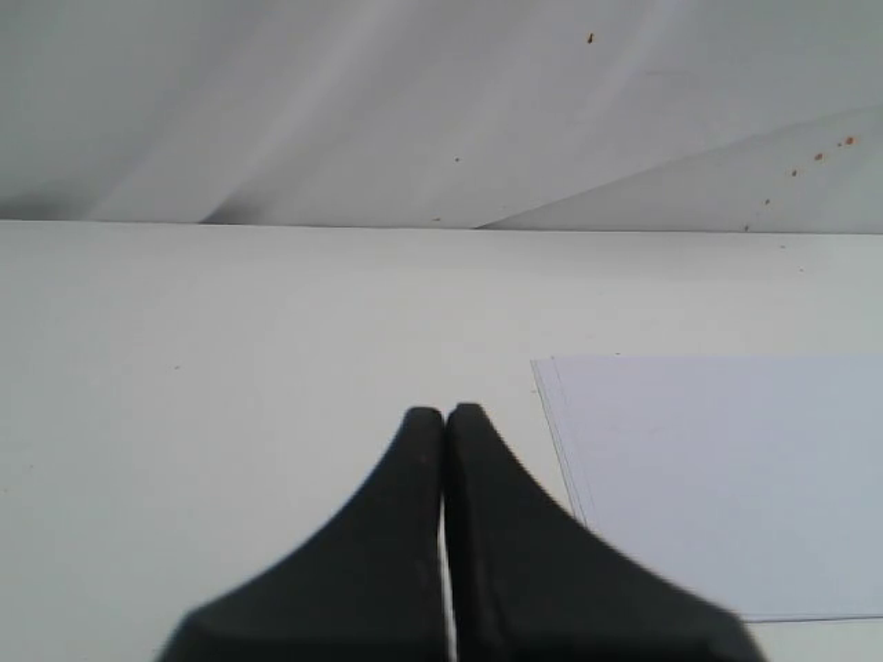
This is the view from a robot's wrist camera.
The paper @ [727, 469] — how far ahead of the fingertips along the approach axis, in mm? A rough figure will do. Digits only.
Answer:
247
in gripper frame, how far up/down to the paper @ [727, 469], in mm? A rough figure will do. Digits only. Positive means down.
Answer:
166
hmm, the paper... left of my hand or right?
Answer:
right
